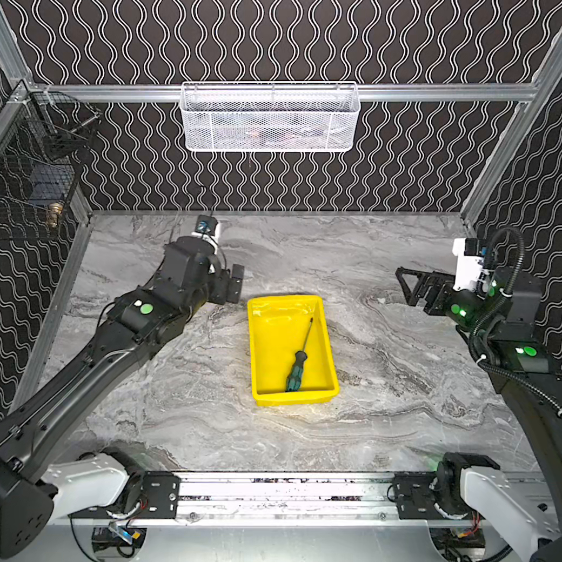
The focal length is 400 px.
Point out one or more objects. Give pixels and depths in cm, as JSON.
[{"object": "aluminium back crossbar", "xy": [36, 91], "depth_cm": 92.9}, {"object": "brass item in wire basket", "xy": [52, 213], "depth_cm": 83.6}, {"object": "aluminium corner frame post", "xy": [525, 115], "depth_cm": 97.6}]
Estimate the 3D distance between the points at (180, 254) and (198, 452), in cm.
48.4
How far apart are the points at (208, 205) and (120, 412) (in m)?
0.646
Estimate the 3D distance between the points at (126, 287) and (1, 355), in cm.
31.5
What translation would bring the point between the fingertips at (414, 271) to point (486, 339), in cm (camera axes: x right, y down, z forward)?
3.0, 9.3, -18.9
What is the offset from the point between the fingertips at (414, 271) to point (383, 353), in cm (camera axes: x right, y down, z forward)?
-0.5, 20.1, 17.1
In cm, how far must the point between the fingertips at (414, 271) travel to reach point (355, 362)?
27.7
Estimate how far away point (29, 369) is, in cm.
97.8
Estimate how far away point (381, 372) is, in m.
0.919
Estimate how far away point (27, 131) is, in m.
0.990
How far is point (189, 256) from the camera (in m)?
0.543
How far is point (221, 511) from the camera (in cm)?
75.0
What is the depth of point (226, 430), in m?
0.838
